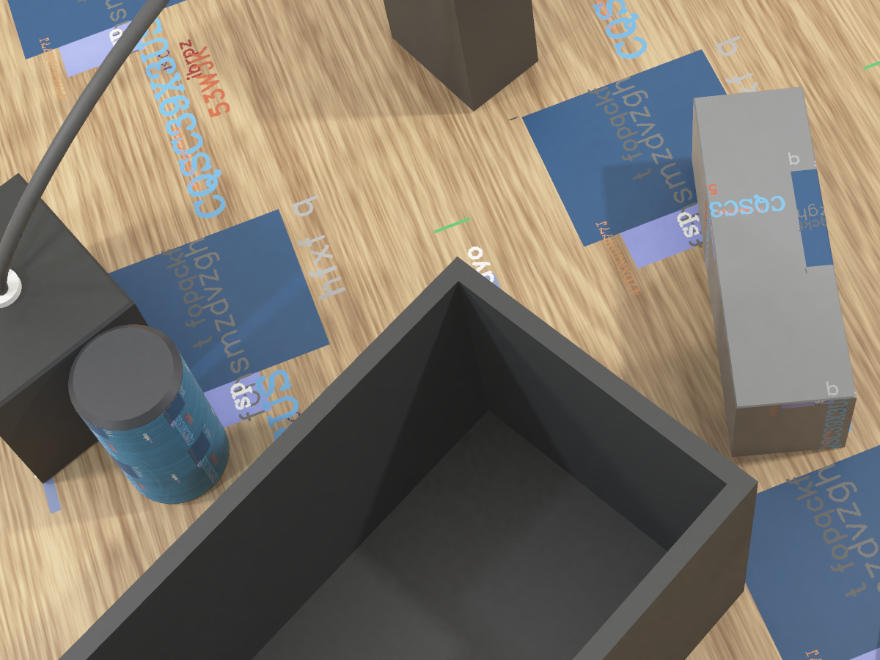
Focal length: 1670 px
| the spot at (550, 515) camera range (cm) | 99.6 |
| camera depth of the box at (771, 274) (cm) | 97.3 |
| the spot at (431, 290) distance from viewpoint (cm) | 88.4 |
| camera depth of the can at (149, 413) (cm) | 92.6 |
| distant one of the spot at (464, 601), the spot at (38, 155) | spot at (38, 155) |
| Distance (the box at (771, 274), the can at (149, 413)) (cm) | 36.5 |
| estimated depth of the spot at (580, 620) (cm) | 96.5 |
